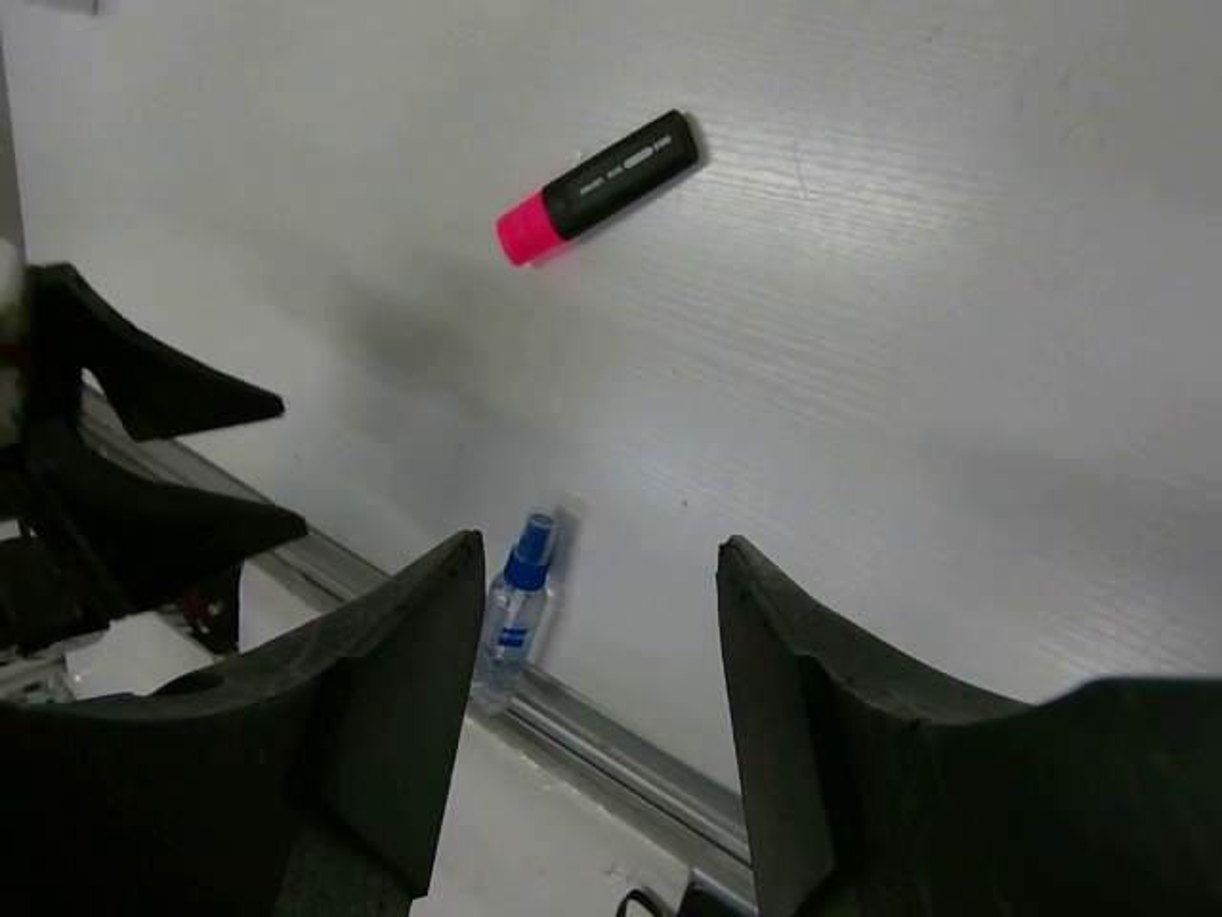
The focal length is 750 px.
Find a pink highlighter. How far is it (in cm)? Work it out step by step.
Pixel: (634, 167)
Opposite edges: (583, 164), (613, 215)
Size in the image = √((613 - 583)² + (215 - 164)²) = 59 px
True size ≈ 2.5 cm
Distance from the camera = focal length · true size / size in the image = 750 · 2.5 / 59 = 31.8 cm
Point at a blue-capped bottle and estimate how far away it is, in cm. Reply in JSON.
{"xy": [520, 597], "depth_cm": 39.4}
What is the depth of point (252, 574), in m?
0.574
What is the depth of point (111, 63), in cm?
53.7
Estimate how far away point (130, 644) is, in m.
0.748
